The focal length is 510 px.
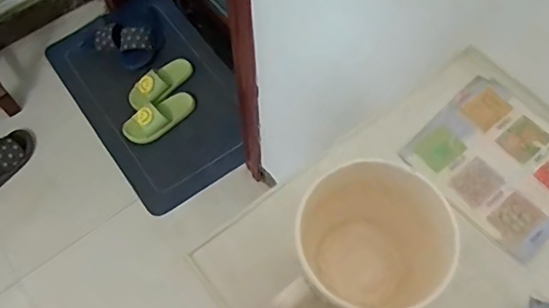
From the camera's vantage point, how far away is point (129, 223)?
1447 millimetres

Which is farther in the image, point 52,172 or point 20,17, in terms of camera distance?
point 20,17

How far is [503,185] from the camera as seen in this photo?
1.465 feet

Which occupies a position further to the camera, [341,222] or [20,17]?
[20,17]

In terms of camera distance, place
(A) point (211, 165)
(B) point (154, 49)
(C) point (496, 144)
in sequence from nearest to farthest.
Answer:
(C) point (496, 144) < (A) point (211, 165) < (B) point (154, 49)

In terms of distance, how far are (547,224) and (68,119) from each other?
1.491 metres

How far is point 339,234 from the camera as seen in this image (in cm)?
41.0

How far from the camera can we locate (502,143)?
0.466 meters

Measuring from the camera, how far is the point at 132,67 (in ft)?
5.464

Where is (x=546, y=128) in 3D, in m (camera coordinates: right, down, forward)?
(0.253, -0.023, 0.473)

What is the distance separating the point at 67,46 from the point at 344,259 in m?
1.534

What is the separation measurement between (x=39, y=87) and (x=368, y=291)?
5.074 ft

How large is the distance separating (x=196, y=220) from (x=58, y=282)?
1.374ft

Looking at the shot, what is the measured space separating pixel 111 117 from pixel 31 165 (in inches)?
11.00

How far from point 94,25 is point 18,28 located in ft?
0.875

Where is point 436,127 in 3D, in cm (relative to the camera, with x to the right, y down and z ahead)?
(14.9, -2.5, 46.8)

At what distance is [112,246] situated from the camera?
57.11 inches

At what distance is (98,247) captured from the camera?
1.441m

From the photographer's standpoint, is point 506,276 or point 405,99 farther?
point 405,99

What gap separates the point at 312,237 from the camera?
41.4 centimetres

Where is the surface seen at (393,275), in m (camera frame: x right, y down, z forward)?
(0.094, 0.095, 0.399)

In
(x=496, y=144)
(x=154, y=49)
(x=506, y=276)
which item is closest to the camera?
(x=506, y=276)

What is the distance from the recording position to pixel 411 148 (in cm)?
46.0
